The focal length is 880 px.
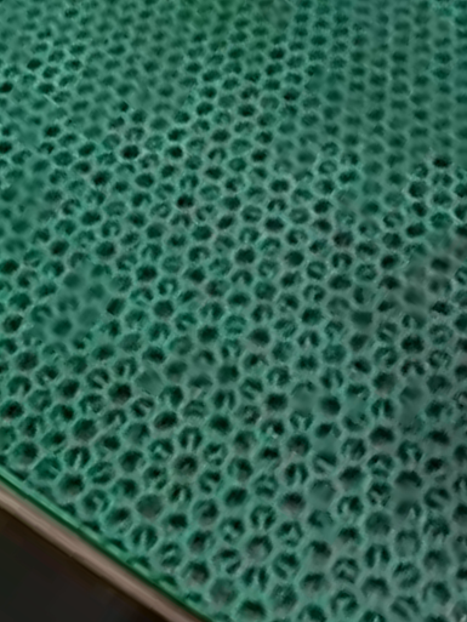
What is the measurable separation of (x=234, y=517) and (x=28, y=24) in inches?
12.02

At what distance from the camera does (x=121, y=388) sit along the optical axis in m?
0.35

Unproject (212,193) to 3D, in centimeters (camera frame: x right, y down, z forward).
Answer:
(-0.9, -5.2, 40.8)

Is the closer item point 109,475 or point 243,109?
point 109,475

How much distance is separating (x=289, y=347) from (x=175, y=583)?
4.21 inches

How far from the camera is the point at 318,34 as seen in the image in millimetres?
468

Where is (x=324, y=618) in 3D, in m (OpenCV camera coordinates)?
(0.031, 0.104, 0.288)

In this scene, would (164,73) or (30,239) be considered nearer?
(30,239)

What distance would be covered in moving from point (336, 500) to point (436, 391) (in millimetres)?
60

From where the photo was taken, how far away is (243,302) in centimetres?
37.0

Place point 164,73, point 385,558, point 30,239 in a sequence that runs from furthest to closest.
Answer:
point 164,73
point 30,239
point 385,558

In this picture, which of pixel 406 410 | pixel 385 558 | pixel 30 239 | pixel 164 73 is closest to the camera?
pixel 385 558

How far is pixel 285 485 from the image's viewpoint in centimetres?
31.9

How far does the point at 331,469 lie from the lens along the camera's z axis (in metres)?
0.32

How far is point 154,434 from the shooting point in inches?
13.24

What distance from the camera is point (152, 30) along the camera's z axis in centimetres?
48.2

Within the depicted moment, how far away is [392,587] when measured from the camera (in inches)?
11.54

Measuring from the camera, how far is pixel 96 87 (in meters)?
0.46

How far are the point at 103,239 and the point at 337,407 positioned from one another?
0.436ft

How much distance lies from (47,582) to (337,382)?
0.53m

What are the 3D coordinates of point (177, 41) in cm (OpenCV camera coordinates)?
(-2.8, -13.6, 47.3)

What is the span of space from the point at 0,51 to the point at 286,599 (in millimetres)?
328
